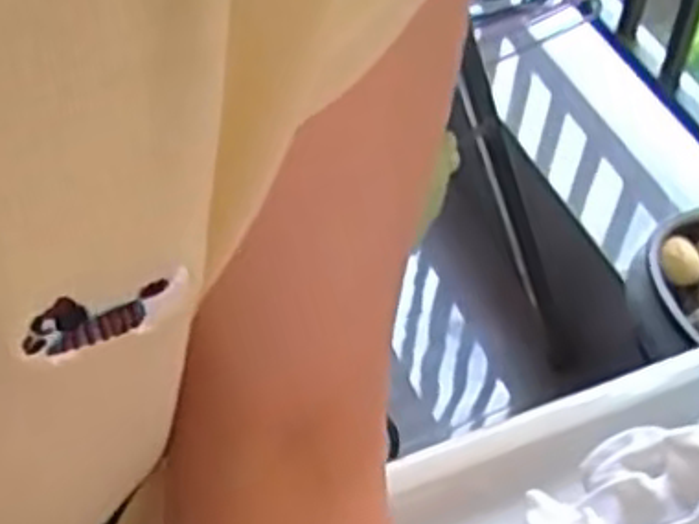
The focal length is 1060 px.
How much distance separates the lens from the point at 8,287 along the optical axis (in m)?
0.225

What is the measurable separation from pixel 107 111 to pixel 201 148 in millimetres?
22

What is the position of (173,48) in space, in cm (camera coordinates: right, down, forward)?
(-3.4, -4.1, 21.2)

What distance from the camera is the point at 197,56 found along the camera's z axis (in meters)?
0.215

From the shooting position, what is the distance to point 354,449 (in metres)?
0.349

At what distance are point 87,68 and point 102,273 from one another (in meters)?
0.046

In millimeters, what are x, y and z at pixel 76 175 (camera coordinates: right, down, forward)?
(-55, -17, 218)

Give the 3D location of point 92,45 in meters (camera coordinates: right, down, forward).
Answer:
(-0.049, -0.040, 0.208)

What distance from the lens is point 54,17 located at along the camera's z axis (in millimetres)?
204

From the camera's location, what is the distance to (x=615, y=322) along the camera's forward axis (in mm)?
1630

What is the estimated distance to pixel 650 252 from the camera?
136.9 cm

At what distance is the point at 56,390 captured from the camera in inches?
9.94

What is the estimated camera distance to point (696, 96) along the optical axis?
5.228 ft

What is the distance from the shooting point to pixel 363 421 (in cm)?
35.3
